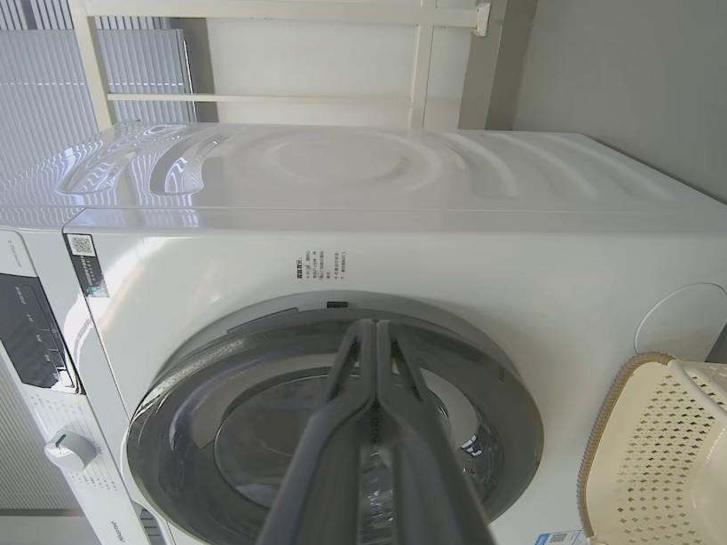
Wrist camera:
- measured distance the surface at (x=604, y=11) to the surface at (x=463, y=283): 616 millimetres
- the surface at (x=509, y=108) z distance from camera: 1013 millimetres
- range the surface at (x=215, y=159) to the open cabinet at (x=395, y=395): not in the image
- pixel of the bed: bed not visible
